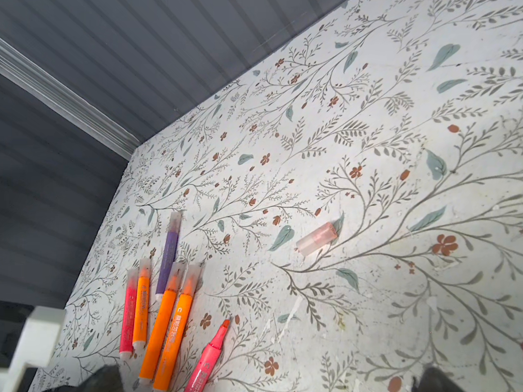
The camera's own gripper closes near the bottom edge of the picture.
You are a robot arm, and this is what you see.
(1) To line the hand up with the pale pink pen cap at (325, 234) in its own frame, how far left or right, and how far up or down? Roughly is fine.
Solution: Right: 5 centimeters, down: 4 centimeters
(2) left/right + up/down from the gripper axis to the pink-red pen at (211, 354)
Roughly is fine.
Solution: Left: 6 centimeters, down: 15 centimeters
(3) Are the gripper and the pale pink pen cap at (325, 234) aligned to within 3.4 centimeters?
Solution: No
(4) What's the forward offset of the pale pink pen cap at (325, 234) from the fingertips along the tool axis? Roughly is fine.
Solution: 17 centimeters
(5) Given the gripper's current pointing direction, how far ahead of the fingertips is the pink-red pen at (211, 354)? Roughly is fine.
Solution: 14 centimeters
